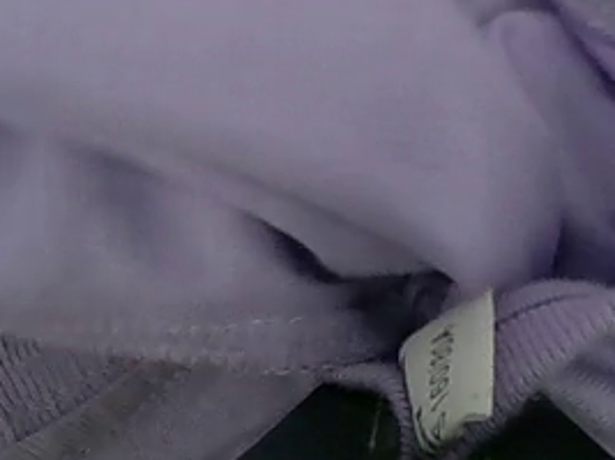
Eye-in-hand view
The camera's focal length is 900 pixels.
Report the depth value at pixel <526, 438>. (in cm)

Around 9 cm.

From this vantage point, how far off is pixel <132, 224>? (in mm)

Around 99 mm.

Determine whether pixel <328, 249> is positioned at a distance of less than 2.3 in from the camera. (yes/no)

No.

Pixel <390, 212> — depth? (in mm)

Around 96 mm.

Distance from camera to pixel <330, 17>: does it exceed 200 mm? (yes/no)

No.

